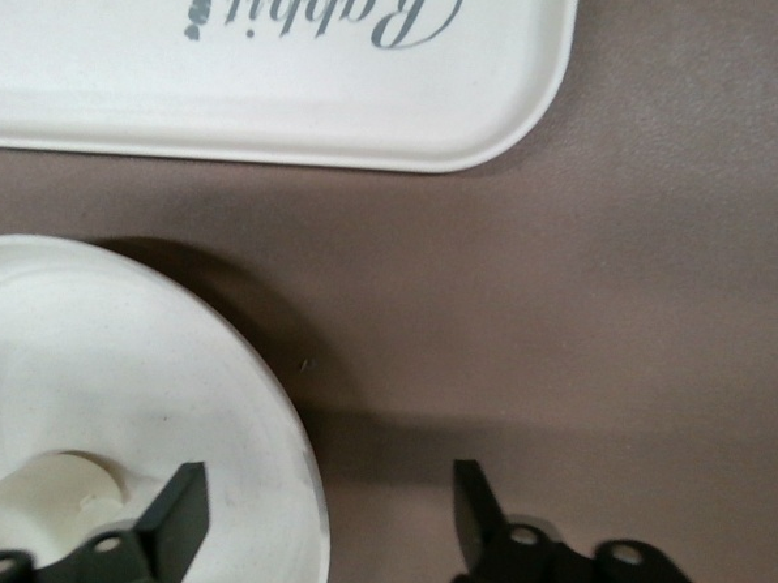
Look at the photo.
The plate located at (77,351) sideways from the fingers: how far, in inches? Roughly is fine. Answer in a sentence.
I'd say 4 inches to the left.

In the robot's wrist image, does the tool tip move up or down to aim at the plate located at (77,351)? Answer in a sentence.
Shift up.

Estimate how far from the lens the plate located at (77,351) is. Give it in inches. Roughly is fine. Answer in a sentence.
The plate located at (77,351) sits about 8 inches away.

